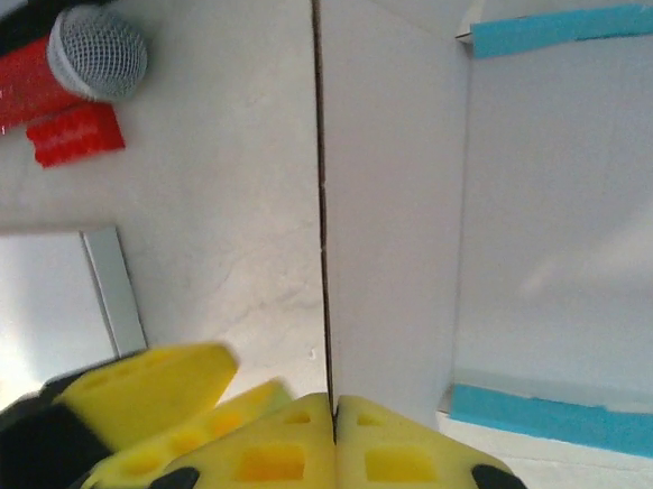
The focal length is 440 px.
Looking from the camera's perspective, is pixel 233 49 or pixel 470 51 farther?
pixel 233 49

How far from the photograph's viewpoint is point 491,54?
213mm

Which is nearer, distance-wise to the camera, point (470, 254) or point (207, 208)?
point (470, 254)

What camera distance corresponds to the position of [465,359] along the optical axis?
10.36 inches

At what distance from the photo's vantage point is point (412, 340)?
8.43 inches

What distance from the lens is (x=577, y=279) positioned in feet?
0.75

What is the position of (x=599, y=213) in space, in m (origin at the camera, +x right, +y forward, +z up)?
(0.135, 0.216, 0.015)

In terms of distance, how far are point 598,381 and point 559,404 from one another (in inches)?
0.96

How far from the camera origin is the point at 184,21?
26.5 centimetres

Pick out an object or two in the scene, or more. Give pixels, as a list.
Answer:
- thin upright wall (383, 208)

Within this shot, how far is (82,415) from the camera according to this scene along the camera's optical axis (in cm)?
15.3

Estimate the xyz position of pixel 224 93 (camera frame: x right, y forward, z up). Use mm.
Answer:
(-62, 269, 92)

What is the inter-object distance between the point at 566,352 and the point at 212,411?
0.651ft

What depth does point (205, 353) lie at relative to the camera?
0.18 m

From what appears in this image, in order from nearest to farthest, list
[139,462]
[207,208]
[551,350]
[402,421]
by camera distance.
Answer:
[402,421] < [139,462] < [551,350] < [207,208]

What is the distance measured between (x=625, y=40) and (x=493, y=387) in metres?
0.19

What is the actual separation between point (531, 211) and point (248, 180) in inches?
6.52

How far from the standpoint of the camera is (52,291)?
0.33 meters
